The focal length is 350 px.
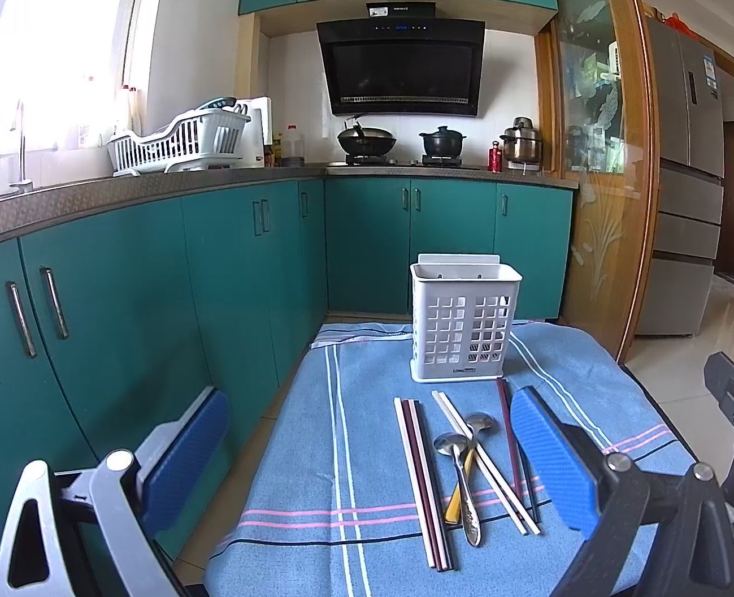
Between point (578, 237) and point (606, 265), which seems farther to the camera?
point (578, 237)

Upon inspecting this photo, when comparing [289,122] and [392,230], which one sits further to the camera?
[289,122]

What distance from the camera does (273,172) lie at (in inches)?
41.12

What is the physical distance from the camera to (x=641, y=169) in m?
0.919

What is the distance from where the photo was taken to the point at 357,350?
568 millimetres

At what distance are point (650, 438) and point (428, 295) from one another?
1.215 ft

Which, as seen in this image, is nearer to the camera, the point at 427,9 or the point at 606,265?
the point at 606,265

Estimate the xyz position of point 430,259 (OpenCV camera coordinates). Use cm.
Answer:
(9.3, -5.6, 49.9)

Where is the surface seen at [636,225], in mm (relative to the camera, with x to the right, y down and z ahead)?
(1017, -268, 998)

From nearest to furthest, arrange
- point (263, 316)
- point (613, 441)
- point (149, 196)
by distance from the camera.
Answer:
point (613, 441)
point (149, 196)
point (263, 316)

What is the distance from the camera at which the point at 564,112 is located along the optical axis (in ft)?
5.147

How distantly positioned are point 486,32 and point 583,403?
7.635 ft

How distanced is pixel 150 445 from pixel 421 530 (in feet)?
0.880

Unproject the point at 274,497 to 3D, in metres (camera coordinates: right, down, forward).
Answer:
(-0.092, 0.197, 0.295)

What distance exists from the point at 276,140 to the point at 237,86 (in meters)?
0.409

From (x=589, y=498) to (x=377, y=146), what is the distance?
1.883 m

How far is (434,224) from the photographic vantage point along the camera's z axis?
1.660 metres

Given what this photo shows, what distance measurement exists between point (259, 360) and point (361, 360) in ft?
1.987

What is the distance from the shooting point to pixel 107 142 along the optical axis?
2.711 ft

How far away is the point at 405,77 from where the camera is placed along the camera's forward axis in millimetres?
1703

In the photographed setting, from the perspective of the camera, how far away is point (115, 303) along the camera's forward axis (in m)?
0.452

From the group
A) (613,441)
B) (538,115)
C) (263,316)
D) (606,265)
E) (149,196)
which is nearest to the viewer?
(613,441)

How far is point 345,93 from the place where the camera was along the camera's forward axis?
6.003 feet
